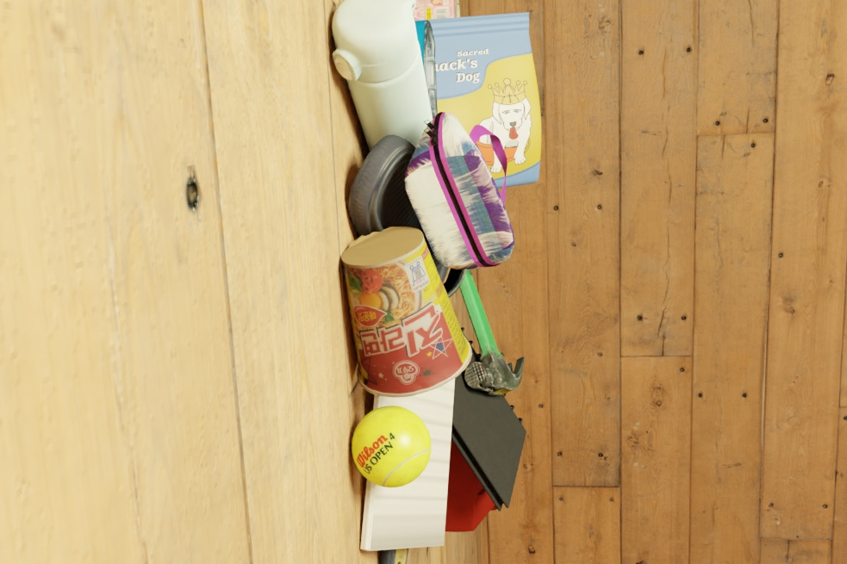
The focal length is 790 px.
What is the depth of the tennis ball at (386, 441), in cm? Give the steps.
Edges: (391, 405), (391, 487)
Physical size ≈ 6.7 cm
Size in pixels = 487 - 405 = 82 px
Distance = focal length × physical size / size in pixels = 790 × 6.7 / 82 = 64.5 cm
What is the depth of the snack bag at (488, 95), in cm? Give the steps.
Edges: (487, 15), (509, 186)
Physical size ≈ 21.2 cm
Size in pixels = √((509 - 487)² + (186 - 15)²) = 172 px
Distance = focal length × physical size / size in pixels = 790 × 21.2 / 172 = 97.4 cm
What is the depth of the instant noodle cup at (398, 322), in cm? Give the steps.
Edges: (373, 232), (425, 391)
Physical size ≈ 13.6 cm
Size in pixels = √((425 - 373)² + (391 - 232)²) = 167 px
Distance = focal length × physical size / size in pixels = 790 × 13.6 / 167 = 64.3 cm
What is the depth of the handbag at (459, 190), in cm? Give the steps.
Edges: (436, 114), (505, 261)
Physical size ≈ 14.2 cm
Size in pixels = √((505 - 436)² + (261 - 114)²) = 162 px
Distance = focal length × physical size / size in pixels = 790 × 14.2 / 162 = 69.2 cm
